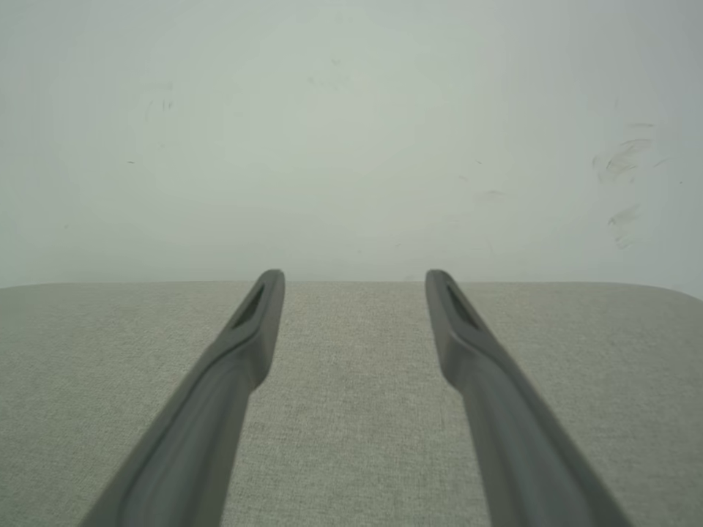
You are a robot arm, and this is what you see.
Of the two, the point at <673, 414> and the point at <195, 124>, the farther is the point at <195, 124>.
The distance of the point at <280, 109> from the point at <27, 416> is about fifty-one centimetres.
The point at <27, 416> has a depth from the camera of twenty-nine centimetres.
